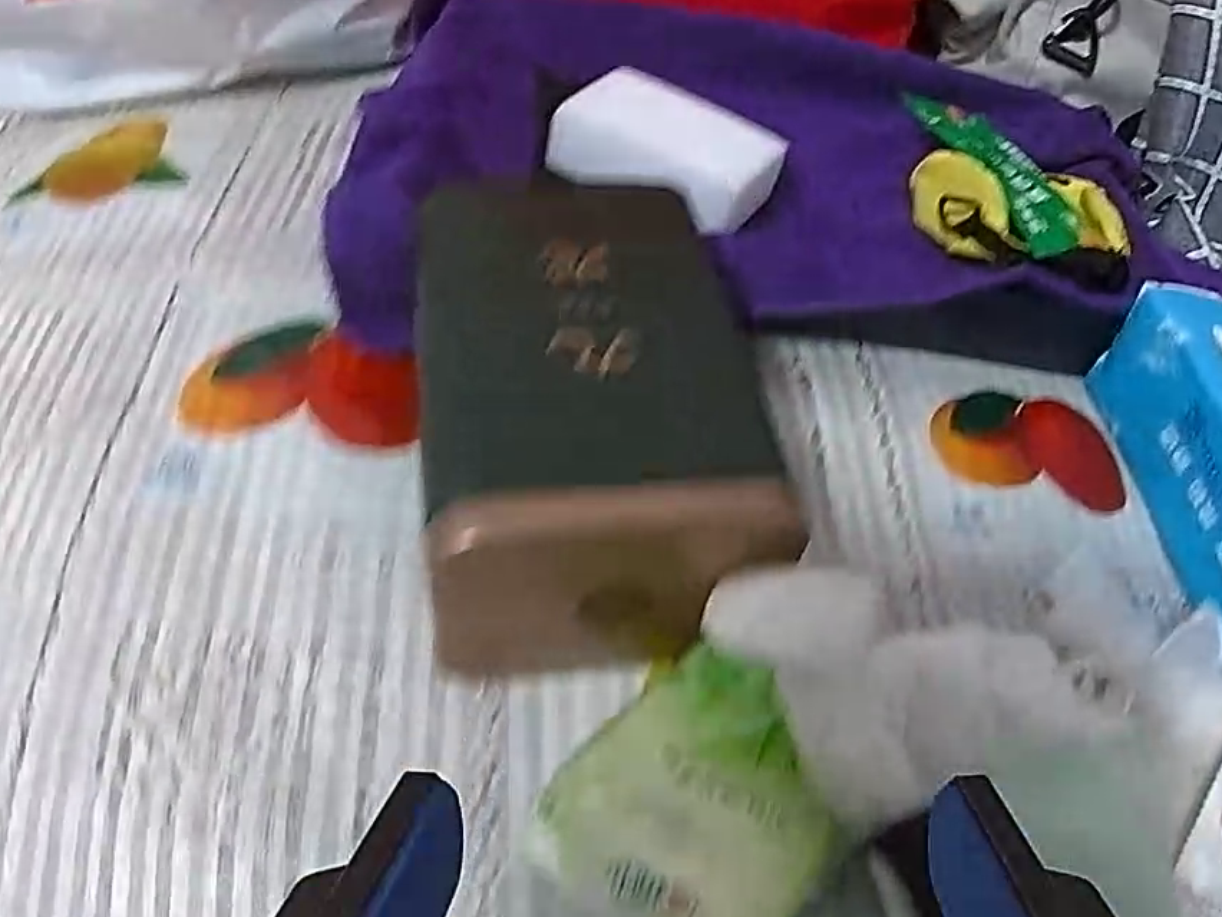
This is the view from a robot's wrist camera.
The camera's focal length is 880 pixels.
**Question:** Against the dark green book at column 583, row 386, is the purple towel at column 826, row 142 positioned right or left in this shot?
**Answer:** right

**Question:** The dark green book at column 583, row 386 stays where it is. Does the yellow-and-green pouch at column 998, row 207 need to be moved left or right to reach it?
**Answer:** left

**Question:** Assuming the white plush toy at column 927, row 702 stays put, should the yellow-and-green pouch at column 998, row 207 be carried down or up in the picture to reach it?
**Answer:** down

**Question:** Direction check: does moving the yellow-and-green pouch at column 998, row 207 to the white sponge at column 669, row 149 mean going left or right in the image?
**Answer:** left

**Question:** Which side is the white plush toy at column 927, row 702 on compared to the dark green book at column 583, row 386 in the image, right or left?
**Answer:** right

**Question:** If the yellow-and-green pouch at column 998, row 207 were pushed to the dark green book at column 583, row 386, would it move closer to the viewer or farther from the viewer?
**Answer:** closer

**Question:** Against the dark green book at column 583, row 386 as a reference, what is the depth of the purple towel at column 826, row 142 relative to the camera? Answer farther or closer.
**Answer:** farther

